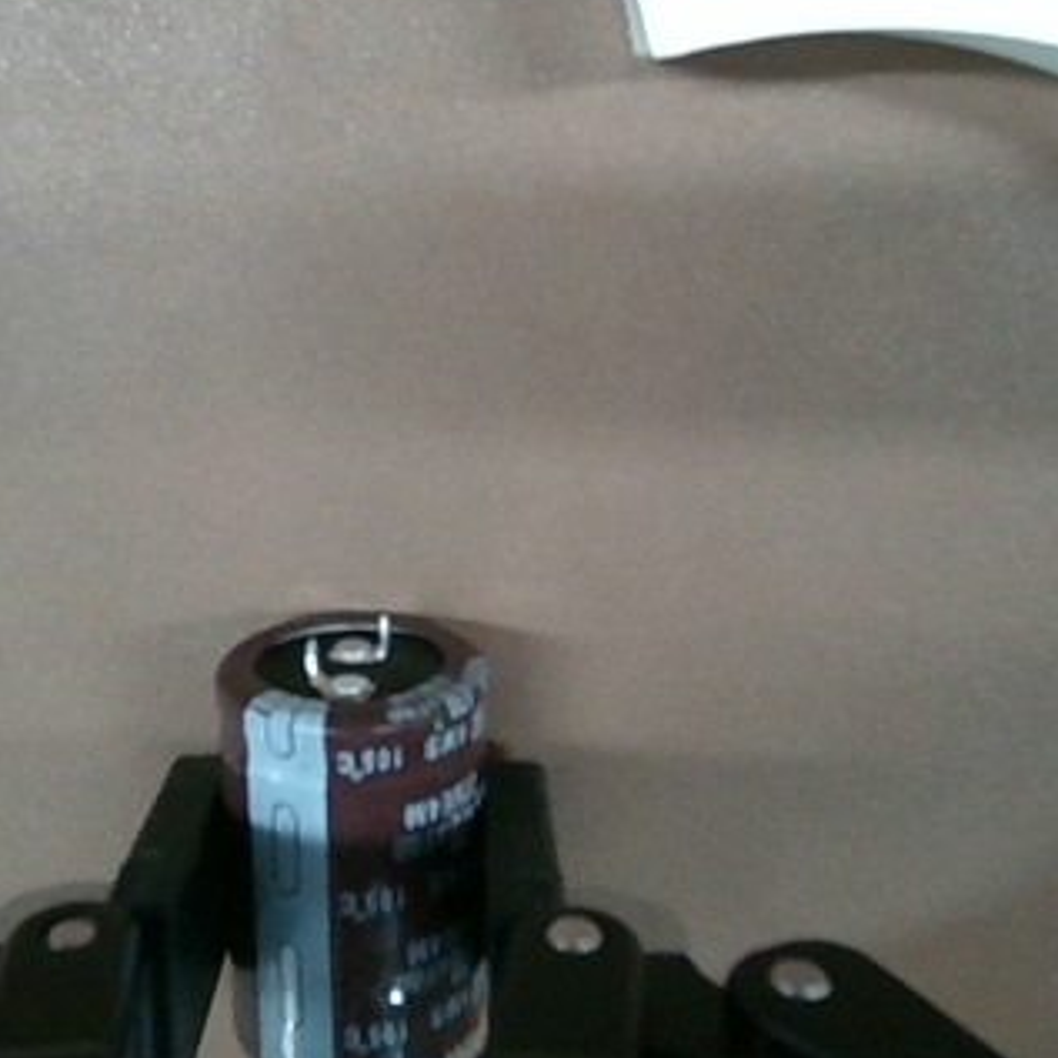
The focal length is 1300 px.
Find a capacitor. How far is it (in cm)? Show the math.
Location: (352, 712)
Opposite edges: (251, 856), (478, 856)
Apparent size = 478 − 251 = 227 px
Physical size ≈ 2.4 cm
Distance = focal length × physical size / apparent size = 1300 × 2.4 / 227 = 13.7 cm
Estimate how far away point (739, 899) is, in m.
0.16
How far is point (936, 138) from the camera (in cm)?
14.4
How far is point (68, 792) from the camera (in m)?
0.17
